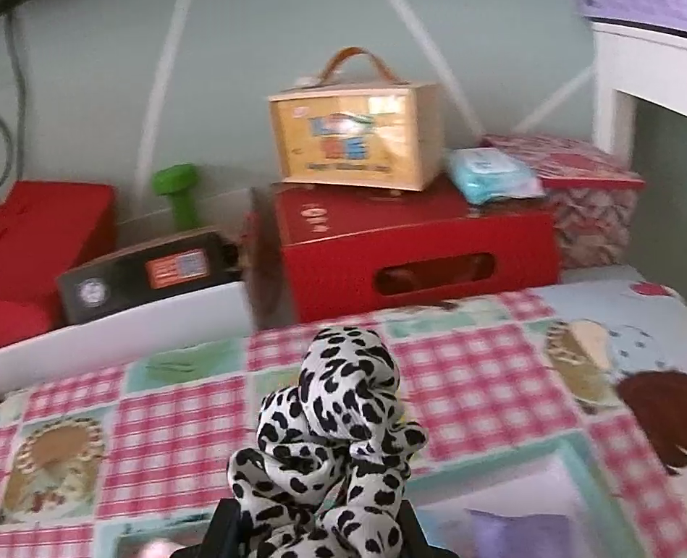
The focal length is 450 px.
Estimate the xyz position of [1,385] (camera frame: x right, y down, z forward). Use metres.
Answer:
(-0.417, 0.103, 0.416)

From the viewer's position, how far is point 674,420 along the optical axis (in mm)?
259

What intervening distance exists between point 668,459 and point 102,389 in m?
0.473

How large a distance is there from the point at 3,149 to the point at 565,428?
2.706 ft

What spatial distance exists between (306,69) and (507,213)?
0.350 m

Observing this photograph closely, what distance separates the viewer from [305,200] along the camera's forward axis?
0.572 meters

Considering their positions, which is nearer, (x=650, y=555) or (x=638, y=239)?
(x=650, y=555)

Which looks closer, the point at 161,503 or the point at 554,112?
the point at 161,503

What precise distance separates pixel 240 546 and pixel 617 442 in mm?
281

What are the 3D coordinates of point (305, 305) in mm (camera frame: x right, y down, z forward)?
(-40, 27, 466)

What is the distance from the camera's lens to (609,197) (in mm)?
541

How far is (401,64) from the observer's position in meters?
0.618

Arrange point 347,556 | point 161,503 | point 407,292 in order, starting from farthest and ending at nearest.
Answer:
point 407,292, point 161,503, point 347,556

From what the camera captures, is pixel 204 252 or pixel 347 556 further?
pixel 204 252

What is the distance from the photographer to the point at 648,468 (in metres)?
0.234

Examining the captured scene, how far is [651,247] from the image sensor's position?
0.834 m

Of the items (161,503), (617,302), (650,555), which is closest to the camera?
(650,555)

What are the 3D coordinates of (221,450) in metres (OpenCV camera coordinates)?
(-0.087, 0.120, 0.290)

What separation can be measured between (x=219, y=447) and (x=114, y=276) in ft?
0.725

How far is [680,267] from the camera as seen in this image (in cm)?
86.2

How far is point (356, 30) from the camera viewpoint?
0.585 meters

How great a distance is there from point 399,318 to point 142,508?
10.47 inches

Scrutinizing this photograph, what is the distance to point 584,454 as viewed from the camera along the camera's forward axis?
254mm
